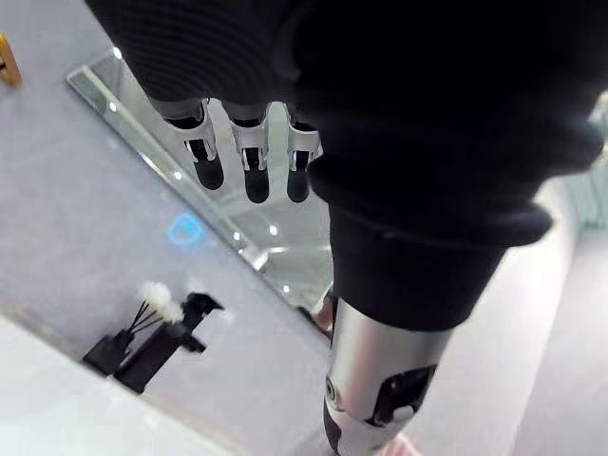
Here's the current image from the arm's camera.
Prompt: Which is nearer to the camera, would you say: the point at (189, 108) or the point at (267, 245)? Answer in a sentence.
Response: For the point at (189, 108) versus the point at (267, 245), closer to the camera is the point at (189, 108).

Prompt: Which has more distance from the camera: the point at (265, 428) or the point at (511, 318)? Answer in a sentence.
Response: When the point at (511, 318) and the point at (265, 428) are compared by camera distance, the farther is the point at (511, 318).

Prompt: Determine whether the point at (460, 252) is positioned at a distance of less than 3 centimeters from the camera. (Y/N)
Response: N.

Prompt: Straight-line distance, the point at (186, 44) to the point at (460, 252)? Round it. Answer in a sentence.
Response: The point at (186, 44) and the point at (460, 252) sit about 8 centimeters from each other.

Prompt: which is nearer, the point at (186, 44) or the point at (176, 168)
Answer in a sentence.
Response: For the point at (186, 44) versus the point at (176, 168), closer to the camera is the point at (186, 44).

